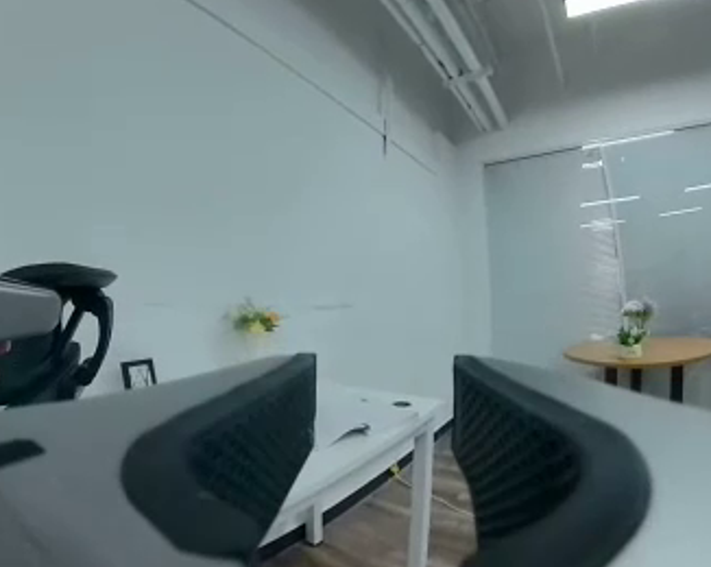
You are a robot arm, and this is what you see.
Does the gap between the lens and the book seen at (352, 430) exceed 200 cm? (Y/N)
N
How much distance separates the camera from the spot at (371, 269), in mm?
Somewhere near 1893 mm.
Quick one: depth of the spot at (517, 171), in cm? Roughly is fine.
About 278 cm.
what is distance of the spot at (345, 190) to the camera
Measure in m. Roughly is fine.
1.70 m, roughly.
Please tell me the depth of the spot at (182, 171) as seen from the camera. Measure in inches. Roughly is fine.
Around 39 in.
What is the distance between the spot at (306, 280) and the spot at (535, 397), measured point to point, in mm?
Roughly 1430 mm.
